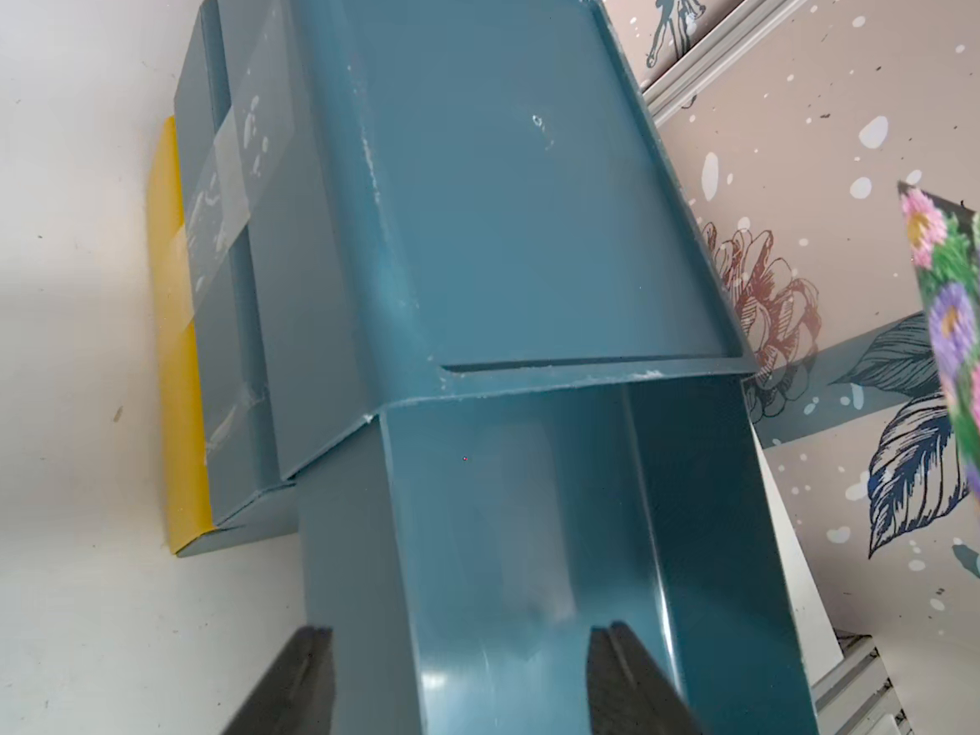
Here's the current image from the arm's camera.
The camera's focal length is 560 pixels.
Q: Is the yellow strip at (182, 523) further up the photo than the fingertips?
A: Yes.
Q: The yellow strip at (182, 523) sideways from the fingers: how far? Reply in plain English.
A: That's 0.130m left.
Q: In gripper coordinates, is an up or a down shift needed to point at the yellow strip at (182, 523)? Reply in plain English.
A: Move down.
